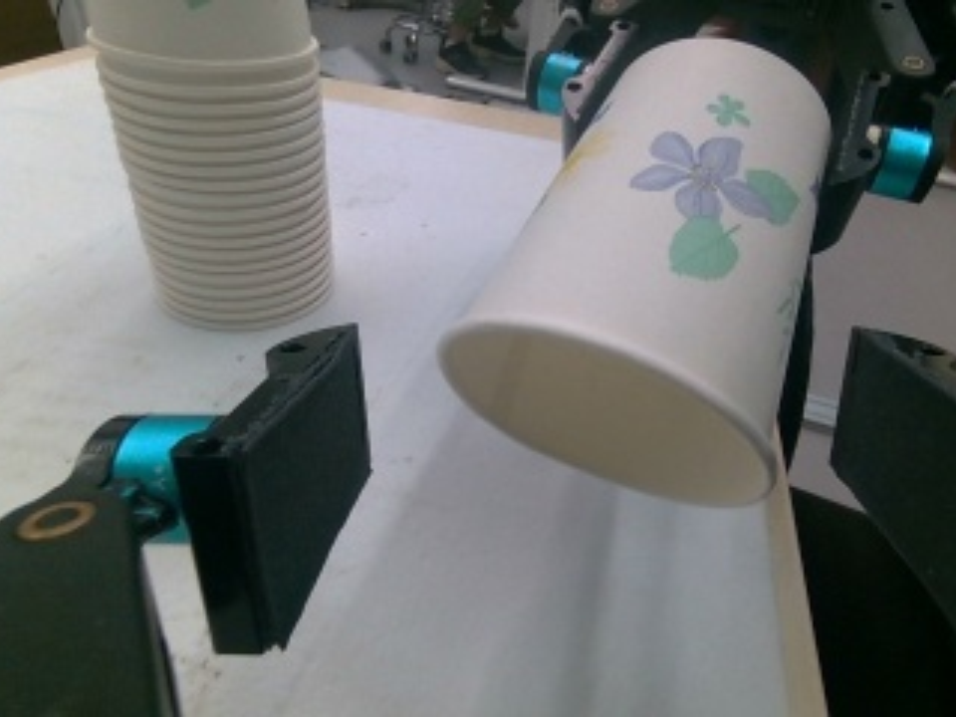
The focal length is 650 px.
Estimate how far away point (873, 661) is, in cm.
30.2
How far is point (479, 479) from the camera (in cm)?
21.5
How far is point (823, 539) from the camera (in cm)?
34.7
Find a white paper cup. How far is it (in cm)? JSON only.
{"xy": [616, 348], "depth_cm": 9.5}
